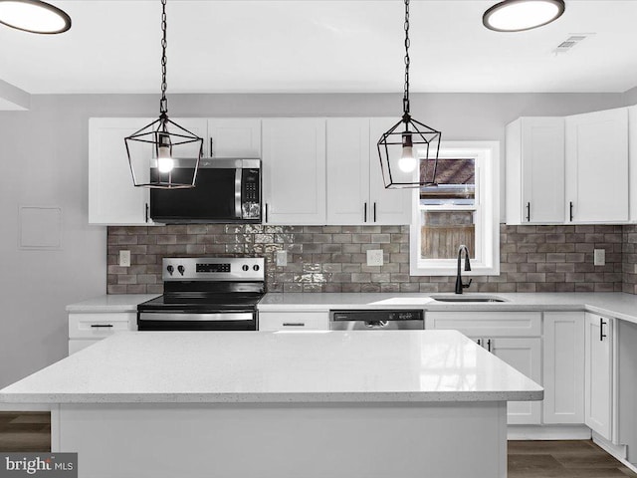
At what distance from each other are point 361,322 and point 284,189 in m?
1.07

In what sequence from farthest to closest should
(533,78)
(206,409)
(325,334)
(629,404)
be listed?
(533,78) > (629,404) > (325,334) > (206,409)

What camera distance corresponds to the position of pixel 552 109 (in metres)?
3.80

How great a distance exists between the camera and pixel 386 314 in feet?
10.5

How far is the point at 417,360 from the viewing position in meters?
1.73

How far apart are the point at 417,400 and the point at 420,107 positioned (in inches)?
112

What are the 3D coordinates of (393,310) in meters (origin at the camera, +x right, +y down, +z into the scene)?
(0.48, 0.46, 3.21)

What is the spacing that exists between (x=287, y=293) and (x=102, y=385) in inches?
93.7

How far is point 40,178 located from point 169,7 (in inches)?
82.2

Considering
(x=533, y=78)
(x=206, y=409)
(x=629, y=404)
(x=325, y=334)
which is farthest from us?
(x=533, y=78)

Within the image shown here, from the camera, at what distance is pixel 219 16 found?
251 centimetres

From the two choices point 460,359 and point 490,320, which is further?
point 490,320

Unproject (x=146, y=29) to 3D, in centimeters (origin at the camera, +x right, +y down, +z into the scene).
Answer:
(-92, -112, 267)

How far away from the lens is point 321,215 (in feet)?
11.5

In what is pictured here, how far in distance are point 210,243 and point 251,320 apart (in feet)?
2.93

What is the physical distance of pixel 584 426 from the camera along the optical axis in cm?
329

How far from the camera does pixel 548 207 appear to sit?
3.47 meters

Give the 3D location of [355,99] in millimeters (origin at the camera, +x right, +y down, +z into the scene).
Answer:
(284, -1065, 3807)

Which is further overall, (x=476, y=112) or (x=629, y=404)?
(x=476, y=112)

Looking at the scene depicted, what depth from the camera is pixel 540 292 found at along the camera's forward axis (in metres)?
3.79

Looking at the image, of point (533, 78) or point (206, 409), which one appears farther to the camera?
point (533, 78)

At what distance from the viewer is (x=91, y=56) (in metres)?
3.06

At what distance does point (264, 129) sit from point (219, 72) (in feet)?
1.56
